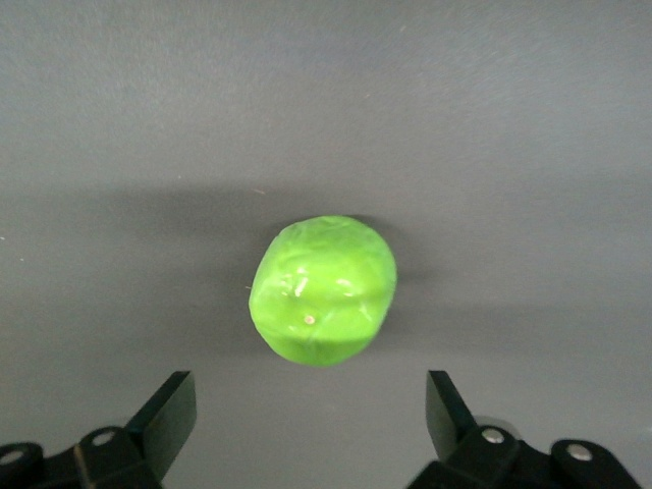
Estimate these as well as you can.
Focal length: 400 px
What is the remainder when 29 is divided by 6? The remainder is 5
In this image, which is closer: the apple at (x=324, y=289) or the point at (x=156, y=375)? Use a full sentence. Comparing how far the apple at (x=324, y=289) and the point at (x=156, y=375) are from the camera, the nearer is the apple at (x=324, y=289).
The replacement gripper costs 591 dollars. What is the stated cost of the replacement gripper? The replacement gripper costs 591 dollars.
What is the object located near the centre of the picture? It is a rounded, glossy, bright green object resembling an apple.
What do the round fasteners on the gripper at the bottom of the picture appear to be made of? Silvery metal
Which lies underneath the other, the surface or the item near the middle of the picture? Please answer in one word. Surface
